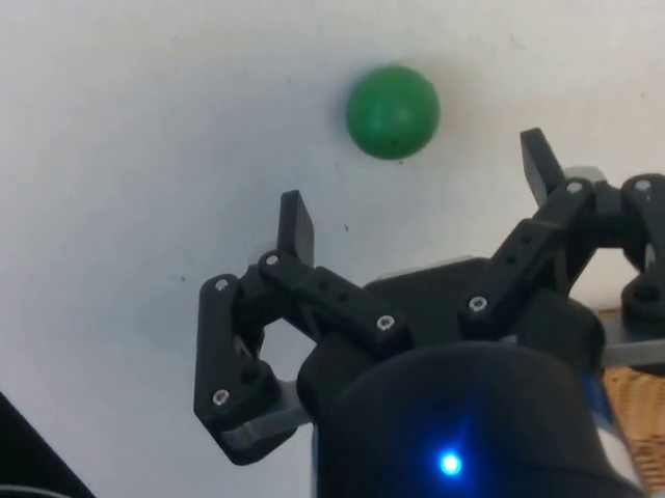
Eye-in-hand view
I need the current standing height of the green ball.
4.3 centimetres

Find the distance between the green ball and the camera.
27.6 centimetres

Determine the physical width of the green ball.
4.1 centimetres

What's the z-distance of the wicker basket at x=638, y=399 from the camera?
45.1 centimetres

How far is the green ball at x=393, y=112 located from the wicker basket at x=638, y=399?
30.6 centimetres

